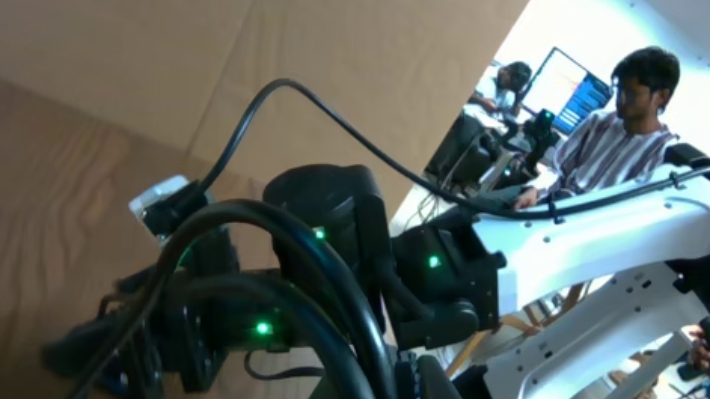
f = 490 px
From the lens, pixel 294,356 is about 24.1 inches away.
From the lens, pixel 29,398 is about 16.9 inches away.
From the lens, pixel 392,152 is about 37.0 inches away.
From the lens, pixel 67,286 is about 21.2 inches away.
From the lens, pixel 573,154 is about 84.0 inches away.
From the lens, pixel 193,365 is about 12.3 inches away.
